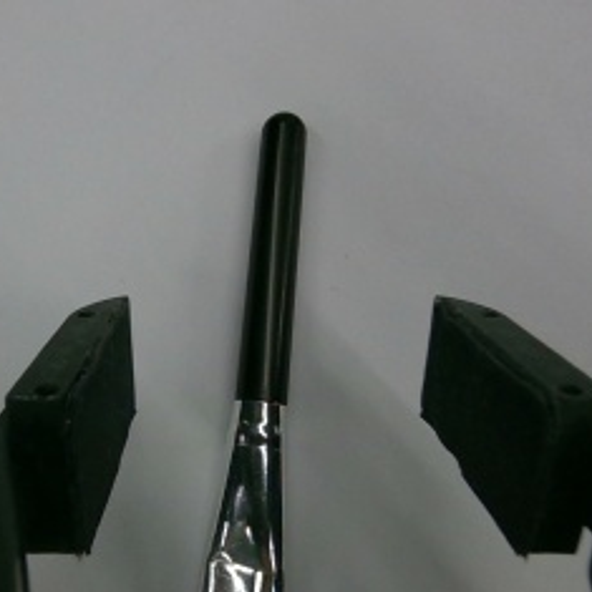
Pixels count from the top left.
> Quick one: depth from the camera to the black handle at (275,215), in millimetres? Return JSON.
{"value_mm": 133}
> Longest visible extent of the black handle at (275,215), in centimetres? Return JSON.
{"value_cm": 7.1}
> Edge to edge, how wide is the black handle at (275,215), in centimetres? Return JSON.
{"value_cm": 1.1}
